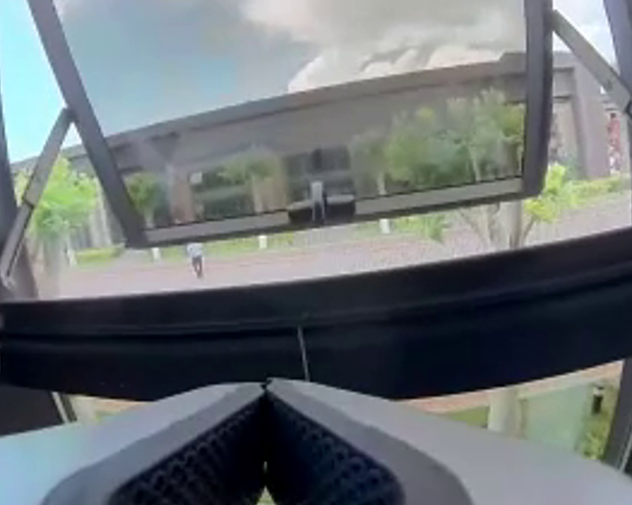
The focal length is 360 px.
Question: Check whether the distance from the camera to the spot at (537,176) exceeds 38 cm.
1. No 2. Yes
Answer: 2. Yes

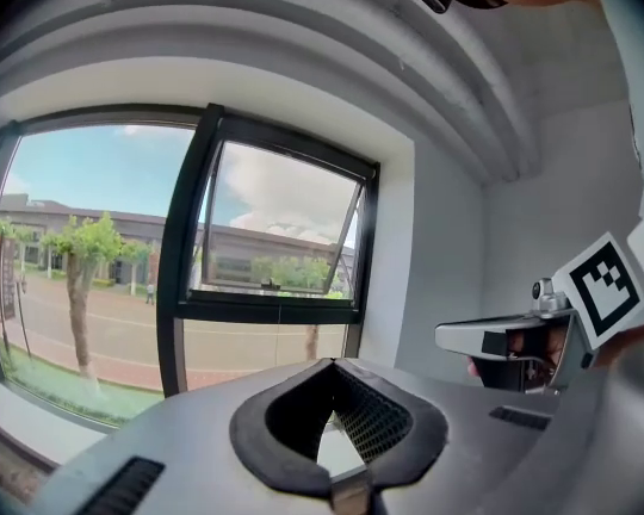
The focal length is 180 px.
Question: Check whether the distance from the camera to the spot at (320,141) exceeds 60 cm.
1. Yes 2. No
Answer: 1. Yes

